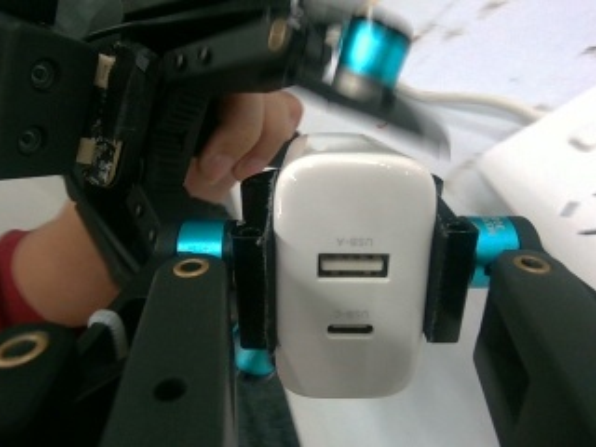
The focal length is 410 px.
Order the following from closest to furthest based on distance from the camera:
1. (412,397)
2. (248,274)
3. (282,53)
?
1. (248,274)
2. (282,53)
3. (412,397)

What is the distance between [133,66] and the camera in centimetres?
13.9

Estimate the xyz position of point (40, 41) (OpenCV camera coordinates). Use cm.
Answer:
(-7.7, -5.4, 12.0)

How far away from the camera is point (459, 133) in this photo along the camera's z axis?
0.26 meters

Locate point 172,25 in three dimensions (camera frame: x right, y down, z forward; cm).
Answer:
(-4.4, -6.9, 14.1)

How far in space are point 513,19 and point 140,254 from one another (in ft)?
1.01

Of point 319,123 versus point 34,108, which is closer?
point 34,108

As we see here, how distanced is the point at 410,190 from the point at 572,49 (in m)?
0.24

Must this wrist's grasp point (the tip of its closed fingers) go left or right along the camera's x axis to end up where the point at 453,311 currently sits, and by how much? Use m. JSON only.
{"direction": "right", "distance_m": 0.025}

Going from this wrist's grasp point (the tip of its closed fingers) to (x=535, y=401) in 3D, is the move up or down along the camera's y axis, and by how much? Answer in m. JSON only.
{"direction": "down", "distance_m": 0.018}

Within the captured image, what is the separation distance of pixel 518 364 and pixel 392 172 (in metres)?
0.04

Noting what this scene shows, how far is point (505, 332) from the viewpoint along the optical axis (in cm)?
7.3

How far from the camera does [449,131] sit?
263mm

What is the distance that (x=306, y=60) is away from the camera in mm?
128

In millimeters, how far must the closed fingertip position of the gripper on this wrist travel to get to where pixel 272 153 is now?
94

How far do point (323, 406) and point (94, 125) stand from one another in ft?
0.54

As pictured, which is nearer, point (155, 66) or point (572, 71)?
point (155, 66)

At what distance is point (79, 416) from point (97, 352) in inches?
0.45

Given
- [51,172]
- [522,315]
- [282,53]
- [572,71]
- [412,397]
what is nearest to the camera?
[522,315]

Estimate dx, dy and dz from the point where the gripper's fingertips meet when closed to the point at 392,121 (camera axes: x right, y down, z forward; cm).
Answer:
(1.7, -3.8, 0.5)

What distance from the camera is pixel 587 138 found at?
0.16m

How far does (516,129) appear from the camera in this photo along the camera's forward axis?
0.23 meters

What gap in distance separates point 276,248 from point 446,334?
45mm

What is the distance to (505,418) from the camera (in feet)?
0.23

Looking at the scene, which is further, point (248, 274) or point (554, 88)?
point (554, 88)

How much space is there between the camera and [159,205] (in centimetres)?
15.7

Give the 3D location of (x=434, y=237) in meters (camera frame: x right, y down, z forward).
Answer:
(0.031, 0.003, 0.090)
